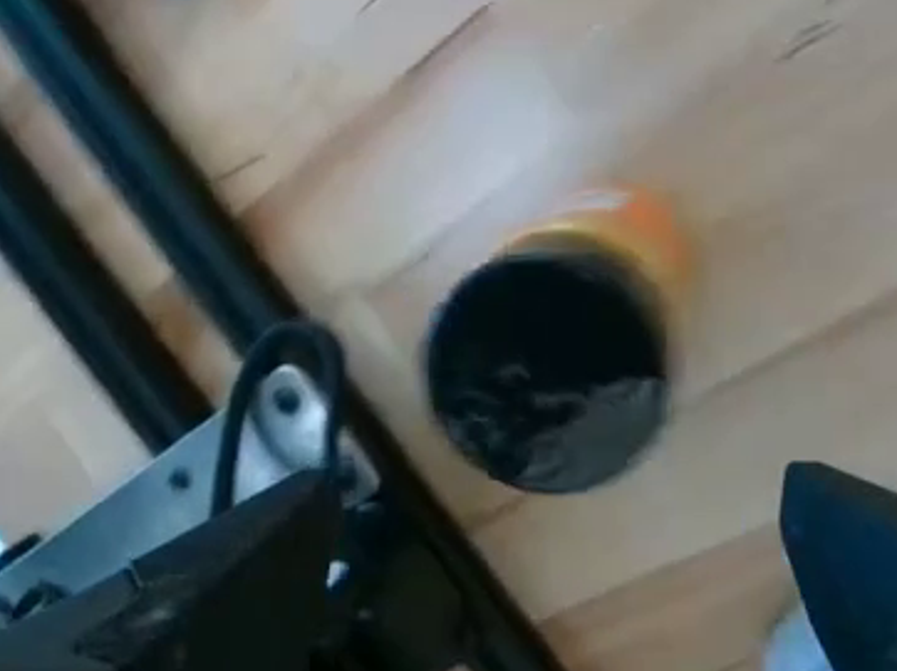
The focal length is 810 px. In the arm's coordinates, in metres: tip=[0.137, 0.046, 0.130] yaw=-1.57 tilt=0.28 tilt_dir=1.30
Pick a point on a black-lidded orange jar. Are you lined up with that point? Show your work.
Black-lidded orange jar: at (548, 365)
Going straight down, the gripper lands at: (586, 412)
Error right in the image ≈ -0.007 m
Error up in the image ≈ 0.008 m
Image right, in the arm's axes = (cos(yaw), sin(yaw)) = (cos(-1.57), sin(-1.57)) = (0.001, -1.000)
Image up, in the arm's axes = (-sin(yaw), cos(yaw)) = (1.000, 0.001)
Move = error right * image right + error up * image up = -0.007 * (0.001, -1.000) + 0.008 * (1.000, 0.001) = (0.008, 0.007) m
Target = tip + move = (0.137, 0.046) + (0.008, 0.007) = (0.145, 0.053) m
Length of the move = sqrt(0.008^2 + 0.007^2) = 0.011 m
Lined up (within 0.02 m)? 0.011 < 0.02, so yes
